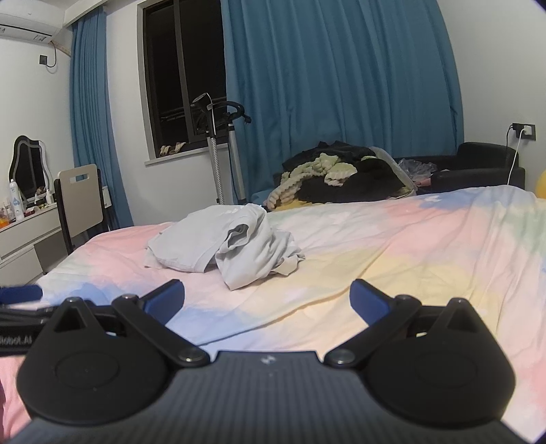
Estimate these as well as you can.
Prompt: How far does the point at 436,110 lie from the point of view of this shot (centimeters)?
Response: 139.7 cm

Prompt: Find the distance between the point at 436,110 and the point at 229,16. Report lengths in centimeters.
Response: 157.5 cm

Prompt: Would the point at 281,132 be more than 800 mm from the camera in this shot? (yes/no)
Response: Yes

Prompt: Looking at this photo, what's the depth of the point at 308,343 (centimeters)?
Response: 25.0 cm

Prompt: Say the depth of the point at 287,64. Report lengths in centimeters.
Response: 142.5 cm

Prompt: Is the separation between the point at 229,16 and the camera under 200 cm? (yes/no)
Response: Yes

